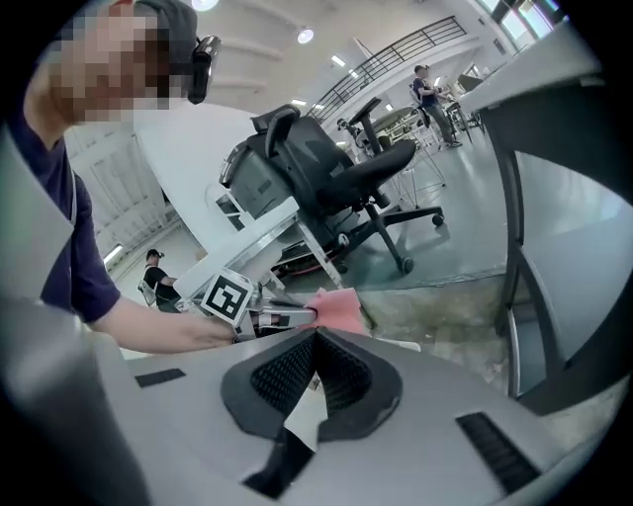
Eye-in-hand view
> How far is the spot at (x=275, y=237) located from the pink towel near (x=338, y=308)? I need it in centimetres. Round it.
30 centimetres.
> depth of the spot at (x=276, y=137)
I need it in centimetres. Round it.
42 centimetres.
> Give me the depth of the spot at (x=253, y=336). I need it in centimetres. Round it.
22 centimetres.
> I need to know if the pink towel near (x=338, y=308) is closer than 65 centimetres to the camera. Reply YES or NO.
YES.
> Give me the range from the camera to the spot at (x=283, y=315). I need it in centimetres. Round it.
25 centimetres.
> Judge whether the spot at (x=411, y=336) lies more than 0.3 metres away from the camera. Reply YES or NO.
YES.
